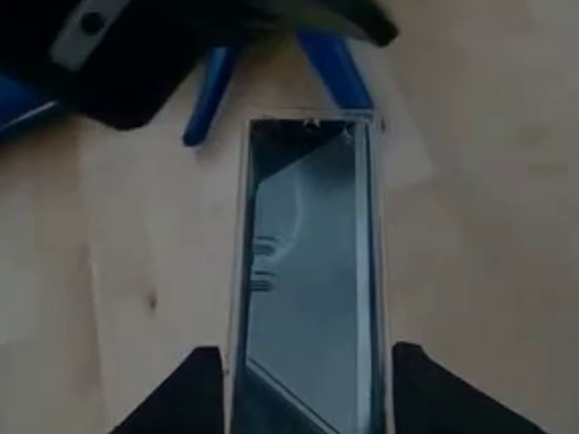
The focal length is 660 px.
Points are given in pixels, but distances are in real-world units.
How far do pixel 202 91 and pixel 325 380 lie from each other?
1.153 ft

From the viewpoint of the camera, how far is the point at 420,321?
32.9 centimetres

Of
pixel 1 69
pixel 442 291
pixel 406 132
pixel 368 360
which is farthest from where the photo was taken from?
pixel 406 132

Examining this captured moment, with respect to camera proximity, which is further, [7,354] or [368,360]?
[7,354]

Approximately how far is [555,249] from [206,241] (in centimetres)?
19.0

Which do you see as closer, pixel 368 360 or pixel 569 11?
pixel 368 360

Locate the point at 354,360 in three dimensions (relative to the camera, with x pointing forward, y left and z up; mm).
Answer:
(100, -10, -22)

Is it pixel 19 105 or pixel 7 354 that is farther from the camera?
pixel 19 105

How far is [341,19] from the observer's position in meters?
0.11

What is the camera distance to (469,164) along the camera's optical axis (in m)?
0.36

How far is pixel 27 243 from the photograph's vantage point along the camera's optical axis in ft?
1.44

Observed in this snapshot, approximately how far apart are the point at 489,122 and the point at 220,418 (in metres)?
0.32

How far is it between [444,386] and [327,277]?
27mm

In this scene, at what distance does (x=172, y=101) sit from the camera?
456 mm

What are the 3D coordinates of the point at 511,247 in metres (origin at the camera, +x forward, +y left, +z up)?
(0.334, -0.110, -0.016)

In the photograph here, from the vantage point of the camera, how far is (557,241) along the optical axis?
0.33m

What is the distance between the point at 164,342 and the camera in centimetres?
36.7

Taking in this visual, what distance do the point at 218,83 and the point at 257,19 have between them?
28.1cm

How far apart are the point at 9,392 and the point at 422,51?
32.7 centimetres

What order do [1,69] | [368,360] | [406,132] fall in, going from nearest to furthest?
[368,360]
[1,69]
[406,132]

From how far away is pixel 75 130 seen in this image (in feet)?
1.55

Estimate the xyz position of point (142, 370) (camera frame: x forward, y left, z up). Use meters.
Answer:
(0.363, 0.084, -0.087)

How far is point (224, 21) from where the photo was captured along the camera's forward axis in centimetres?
16.1
